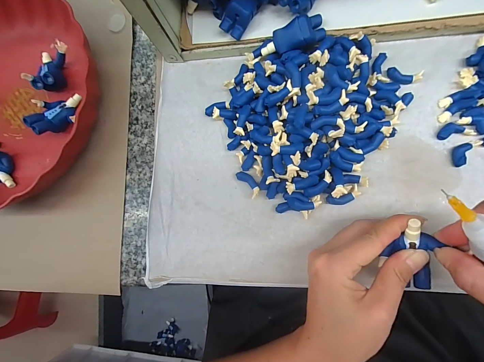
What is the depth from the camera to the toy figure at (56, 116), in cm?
25.6
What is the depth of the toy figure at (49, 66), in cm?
26.3
